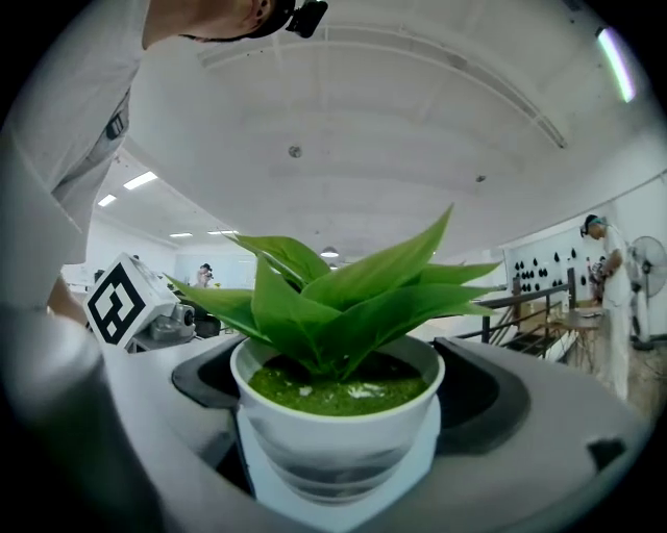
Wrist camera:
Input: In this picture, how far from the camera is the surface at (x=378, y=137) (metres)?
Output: 2.173 metres
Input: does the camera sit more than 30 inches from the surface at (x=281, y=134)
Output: yes
